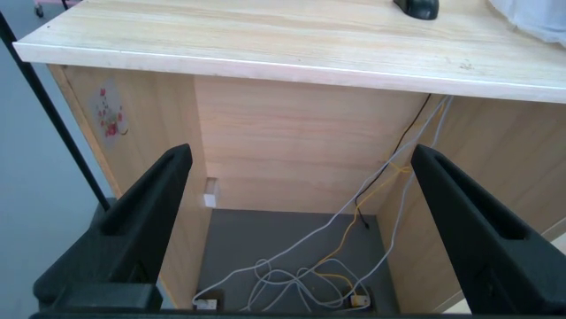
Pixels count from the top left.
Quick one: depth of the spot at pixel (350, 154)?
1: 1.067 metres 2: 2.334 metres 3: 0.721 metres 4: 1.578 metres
1
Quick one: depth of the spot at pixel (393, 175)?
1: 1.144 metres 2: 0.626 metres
1
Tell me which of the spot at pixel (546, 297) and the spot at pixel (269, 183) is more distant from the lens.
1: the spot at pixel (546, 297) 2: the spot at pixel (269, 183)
2
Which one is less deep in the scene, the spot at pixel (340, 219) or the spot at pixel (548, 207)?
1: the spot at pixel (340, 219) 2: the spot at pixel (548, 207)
2
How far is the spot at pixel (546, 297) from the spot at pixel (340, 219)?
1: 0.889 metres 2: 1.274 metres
2
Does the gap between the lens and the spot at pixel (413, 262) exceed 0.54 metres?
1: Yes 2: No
1
